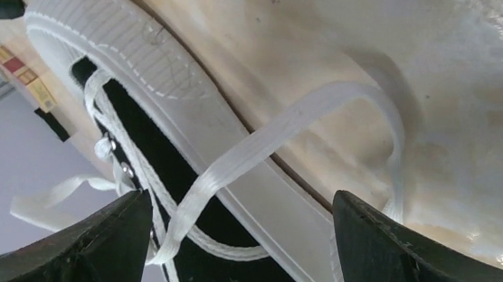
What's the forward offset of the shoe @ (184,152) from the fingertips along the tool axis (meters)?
0.026 m.
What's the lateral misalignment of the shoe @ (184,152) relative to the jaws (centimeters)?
Left 2.5 cm.
